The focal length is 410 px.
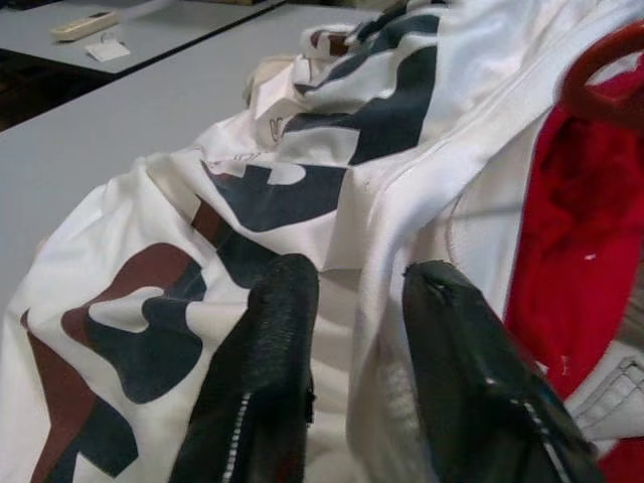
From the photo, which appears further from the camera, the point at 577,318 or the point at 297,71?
the point at 297,71

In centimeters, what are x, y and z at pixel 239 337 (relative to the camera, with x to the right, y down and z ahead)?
(-1.4, 1.6, 6.8)

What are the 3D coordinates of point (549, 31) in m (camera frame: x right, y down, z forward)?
(0.107, -0.102, 0.192)

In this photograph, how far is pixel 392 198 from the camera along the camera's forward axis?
0.345 feet

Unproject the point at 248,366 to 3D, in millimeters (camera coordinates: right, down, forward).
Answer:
(-12, 19, 62)

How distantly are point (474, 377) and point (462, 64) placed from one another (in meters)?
0.167

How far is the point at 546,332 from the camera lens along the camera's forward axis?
0.136 metres

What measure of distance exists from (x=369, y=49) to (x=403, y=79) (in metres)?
0.038

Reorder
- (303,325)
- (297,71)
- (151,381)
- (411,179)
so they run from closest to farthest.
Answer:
(303,325) → (411,179) → (151,381) → (297,71)

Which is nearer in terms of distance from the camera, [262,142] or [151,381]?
[151,381]

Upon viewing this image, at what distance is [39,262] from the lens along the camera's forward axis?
249 mm

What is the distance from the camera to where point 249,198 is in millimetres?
225

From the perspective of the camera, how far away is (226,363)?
6.4cm

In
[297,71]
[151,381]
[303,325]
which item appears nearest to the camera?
[303,325]

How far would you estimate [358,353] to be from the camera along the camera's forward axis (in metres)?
0.094

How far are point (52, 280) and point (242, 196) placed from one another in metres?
0.122

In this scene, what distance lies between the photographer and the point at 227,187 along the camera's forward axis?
23.9 centimetres

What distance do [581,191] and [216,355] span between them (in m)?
0.167

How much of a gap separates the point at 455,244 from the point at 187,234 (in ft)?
0.541

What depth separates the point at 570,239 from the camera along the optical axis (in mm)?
155

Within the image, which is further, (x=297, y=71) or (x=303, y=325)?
(x=297, y=71)

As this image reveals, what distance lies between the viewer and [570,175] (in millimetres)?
176

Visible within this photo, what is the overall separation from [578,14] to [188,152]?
230 millimetres
